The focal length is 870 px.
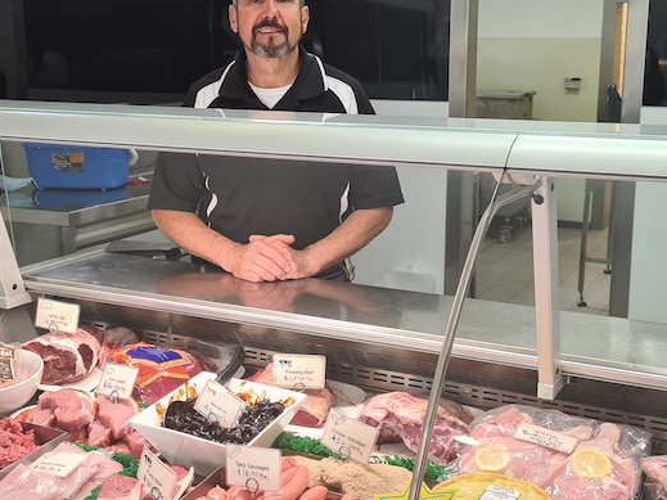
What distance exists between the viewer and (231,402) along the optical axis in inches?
91.9

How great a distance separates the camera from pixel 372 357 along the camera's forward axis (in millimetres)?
2545

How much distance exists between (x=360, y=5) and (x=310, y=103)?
6.27 ft

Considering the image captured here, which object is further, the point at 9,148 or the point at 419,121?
the point at 9,148

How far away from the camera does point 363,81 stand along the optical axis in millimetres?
5798

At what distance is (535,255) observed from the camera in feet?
6.57

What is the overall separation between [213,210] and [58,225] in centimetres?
58

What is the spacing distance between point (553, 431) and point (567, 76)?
3340mm

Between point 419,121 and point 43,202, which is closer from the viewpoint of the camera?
point 419,121

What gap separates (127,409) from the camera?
2.56 meters

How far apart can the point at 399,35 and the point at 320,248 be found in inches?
109

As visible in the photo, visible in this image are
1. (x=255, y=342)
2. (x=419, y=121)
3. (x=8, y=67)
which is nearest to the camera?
(x=419, y=121)

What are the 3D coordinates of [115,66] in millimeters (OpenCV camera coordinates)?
(-1353, -1143, 5508)

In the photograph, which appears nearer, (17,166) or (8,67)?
(17,166)

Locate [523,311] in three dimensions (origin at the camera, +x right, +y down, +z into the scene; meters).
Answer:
(0.55, 0.18, 2.48)

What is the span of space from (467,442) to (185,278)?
1.21 metres

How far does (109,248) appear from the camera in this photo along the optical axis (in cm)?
337

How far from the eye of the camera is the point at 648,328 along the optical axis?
237 cm

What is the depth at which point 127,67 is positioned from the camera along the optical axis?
561 centimetres

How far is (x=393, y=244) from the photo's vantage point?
3051mm

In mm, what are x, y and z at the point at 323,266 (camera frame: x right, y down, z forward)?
(-35, 60, 3117)

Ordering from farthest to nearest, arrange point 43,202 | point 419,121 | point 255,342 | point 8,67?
point 8,67, point 43,202, point 255,342, point 419,121

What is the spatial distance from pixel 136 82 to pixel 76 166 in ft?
7.94
